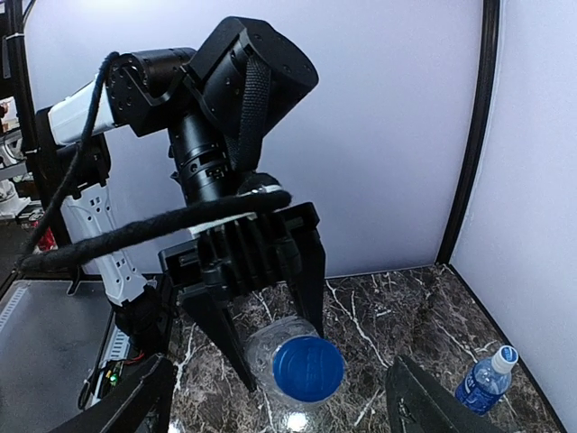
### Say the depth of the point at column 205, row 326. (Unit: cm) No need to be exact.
Maybe 17 cm.

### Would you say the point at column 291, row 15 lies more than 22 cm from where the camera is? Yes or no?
Yes.

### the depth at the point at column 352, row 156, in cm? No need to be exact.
Roughly 64 cm from the viewpoint.

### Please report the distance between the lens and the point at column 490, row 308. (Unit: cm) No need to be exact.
I'd say 61 cm.

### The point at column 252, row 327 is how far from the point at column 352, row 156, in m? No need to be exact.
0.41 m

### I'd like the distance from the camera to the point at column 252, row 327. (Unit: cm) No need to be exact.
60 cm or so.

